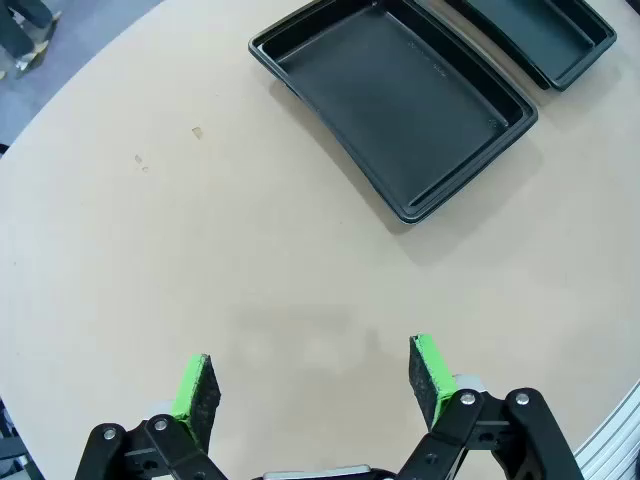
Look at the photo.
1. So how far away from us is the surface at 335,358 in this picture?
It's about 0.241 m away.
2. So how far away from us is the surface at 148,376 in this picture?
It's about 0.249 m away.
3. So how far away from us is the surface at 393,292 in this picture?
It's about 0.244 m away.
